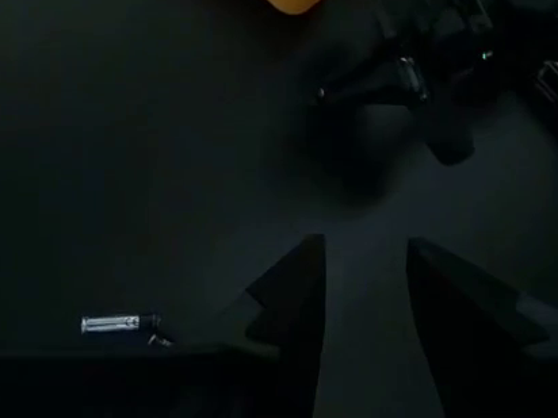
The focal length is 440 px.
Operator: I need to point straight at the silver battery at (111, 325). How much left/right, how much up/down?
[1] 5.5 inches left, 4.6 inches down [2] 5.5 inches right, 4.6 inches up [3] 5.5 inches left, 4.6 inches up [4] 5.5 inches right, 4.6 inches down
Robot: [1] 5.5 inches left, 4.6 inches down
